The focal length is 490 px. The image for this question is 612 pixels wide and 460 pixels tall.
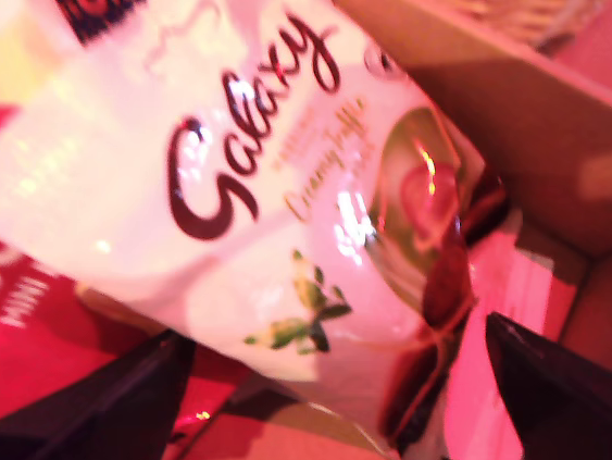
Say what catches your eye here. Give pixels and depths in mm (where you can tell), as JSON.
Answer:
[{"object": "glossy cream pouch", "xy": [261, 209], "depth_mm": 113}, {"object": "red bag", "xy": [21, 339]}]

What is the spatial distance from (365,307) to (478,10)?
0.13m

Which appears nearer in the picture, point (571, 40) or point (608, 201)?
point (608, 201)

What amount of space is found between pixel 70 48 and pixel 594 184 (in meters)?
0.15

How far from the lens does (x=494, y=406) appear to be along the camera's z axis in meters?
0.15

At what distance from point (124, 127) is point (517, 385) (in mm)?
107

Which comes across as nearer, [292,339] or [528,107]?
[292,339]

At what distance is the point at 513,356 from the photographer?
0.11 m

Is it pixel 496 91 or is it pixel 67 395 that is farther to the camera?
pixel 496 91

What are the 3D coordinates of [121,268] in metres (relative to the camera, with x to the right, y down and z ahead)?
(-0.038, 0.008, 0.102)

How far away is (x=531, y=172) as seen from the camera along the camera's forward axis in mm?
165

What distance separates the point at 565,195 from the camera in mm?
162

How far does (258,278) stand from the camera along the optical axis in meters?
0.11

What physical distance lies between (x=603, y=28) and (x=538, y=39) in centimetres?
5.9

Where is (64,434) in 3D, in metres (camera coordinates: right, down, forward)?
(-0.039, 0.033, 0.082)

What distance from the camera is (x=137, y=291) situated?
102 millimetres

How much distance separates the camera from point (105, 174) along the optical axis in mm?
106

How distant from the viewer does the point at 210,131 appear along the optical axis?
0.12 meters
